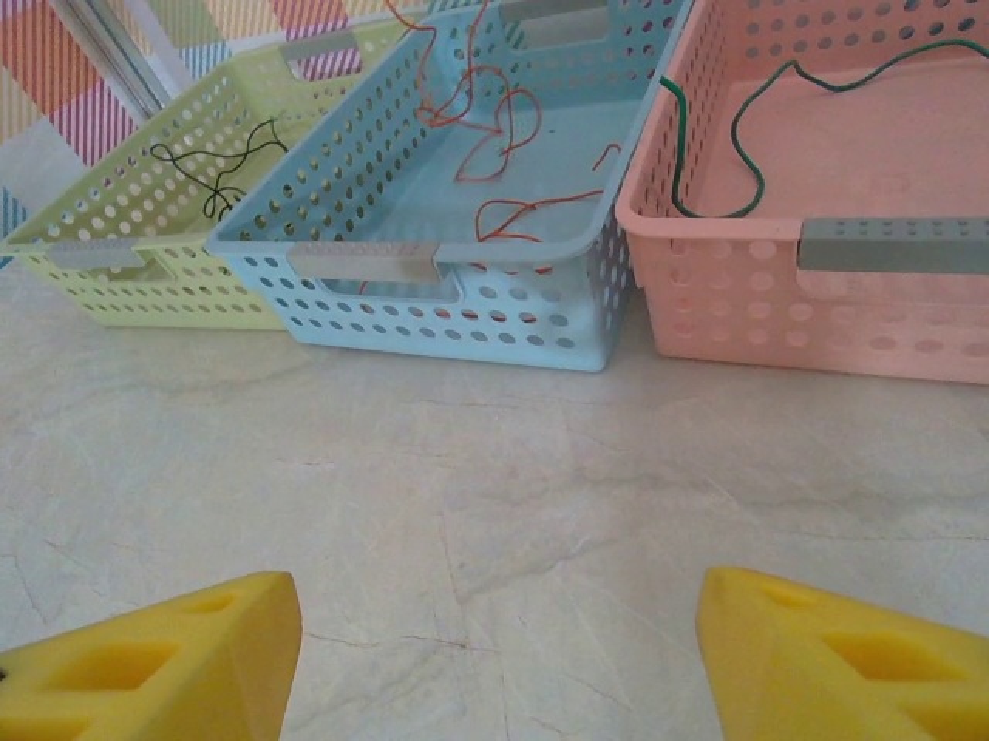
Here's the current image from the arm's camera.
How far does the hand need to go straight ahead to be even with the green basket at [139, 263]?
About 27.0 cm
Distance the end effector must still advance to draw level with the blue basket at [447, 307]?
About 20.0 cm
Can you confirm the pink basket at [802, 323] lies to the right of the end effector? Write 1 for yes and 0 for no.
1
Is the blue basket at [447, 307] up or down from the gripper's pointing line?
Down
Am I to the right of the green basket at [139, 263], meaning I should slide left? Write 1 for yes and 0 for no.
1
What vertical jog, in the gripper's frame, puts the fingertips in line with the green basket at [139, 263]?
Down by 2.4 cm
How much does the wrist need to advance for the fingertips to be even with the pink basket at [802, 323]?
About 15.1 cm
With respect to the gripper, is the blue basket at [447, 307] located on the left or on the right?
Left
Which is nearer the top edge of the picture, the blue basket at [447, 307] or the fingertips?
The blue basket at [447, 307]
